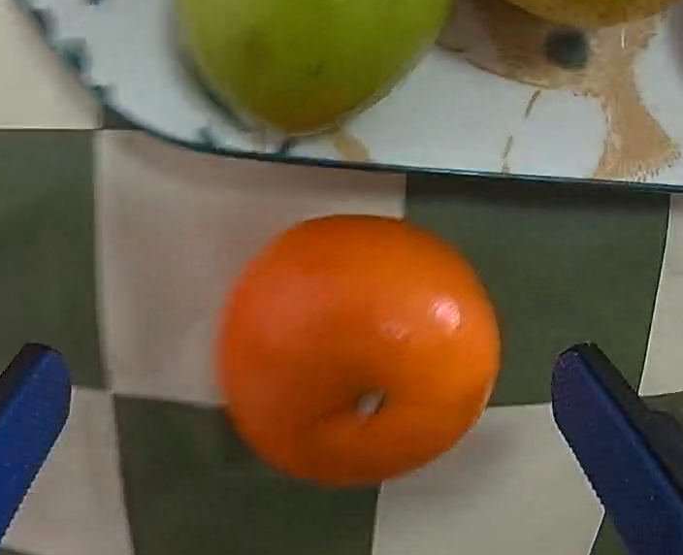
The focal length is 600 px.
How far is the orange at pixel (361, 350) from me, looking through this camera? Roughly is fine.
109 mm
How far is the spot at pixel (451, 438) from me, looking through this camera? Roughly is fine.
122 mm
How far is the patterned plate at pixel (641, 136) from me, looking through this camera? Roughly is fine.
128 mm
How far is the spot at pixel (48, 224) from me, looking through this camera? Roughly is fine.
148 mm
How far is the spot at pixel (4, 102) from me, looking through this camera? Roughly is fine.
138 mm
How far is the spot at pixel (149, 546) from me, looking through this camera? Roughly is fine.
177 mm
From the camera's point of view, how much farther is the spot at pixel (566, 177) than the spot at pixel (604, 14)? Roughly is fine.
25 mm
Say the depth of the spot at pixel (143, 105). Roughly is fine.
114 mm
